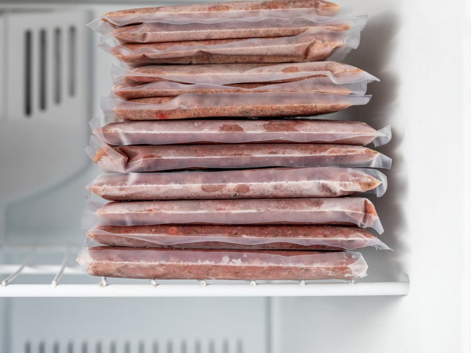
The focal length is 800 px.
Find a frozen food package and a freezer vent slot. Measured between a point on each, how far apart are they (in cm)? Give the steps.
Frozen food package: pixel (237, 238), depth ≈ 50.2 cm
Freezer vent slot: pixel (49, 67), depth ≈ 69.6 cm
Offset in the image plane ≈ 18.5 cm
Depth offset = 69.6 − 50.2 = 19.4 cm
Distance = √(offset in the image plane² + depth offset²) = √(18.5² + 19.4²) = 26.8 cm
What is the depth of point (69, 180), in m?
0.699
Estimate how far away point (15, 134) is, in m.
0.694
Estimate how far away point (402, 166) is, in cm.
50.7
